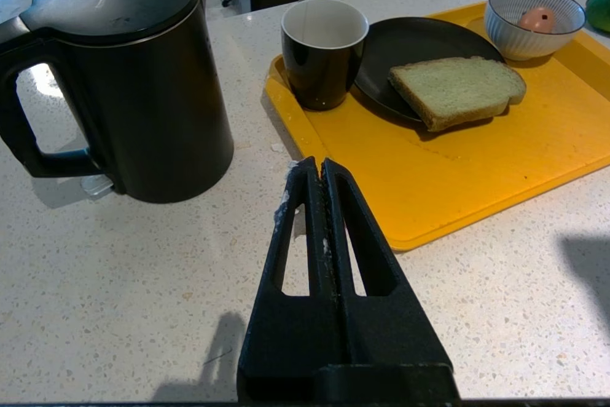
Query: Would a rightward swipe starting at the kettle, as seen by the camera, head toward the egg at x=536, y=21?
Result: yes
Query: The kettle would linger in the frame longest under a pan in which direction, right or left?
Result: left
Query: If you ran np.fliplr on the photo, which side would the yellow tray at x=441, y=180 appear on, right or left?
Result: left
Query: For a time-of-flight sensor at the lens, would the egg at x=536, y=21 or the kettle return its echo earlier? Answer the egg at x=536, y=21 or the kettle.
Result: the kettle
